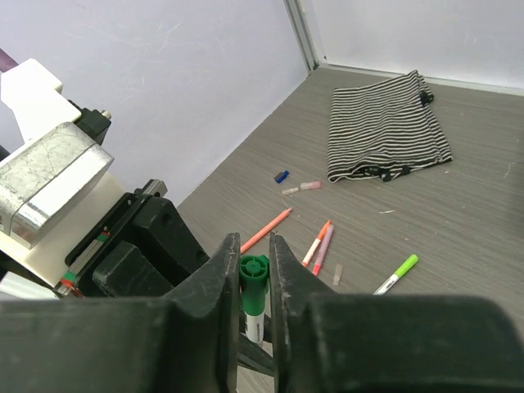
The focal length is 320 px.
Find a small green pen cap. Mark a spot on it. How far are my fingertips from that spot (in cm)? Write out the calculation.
Where the fingertips would meet: pixel (252, 239), depth ≈ 14.9 cm
Small green pen cap: pixel (410, 262), depth ≈ 46.8 cm
Forward = object depth − fingertip depth = 46.8 − 14.9 = 31.9 cm
Right of the fingertips ≈ 22.6 cm
Down from the fingertips ≈ 7.3 cm
Straight-line distance = √(forward² + right² + down²) = √(31.9² + 22.6² + 7.3²) = 39.8 cm
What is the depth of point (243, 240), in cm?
63.8
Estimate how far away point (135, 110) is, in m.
0.696
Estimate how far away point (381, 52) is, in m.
0.760
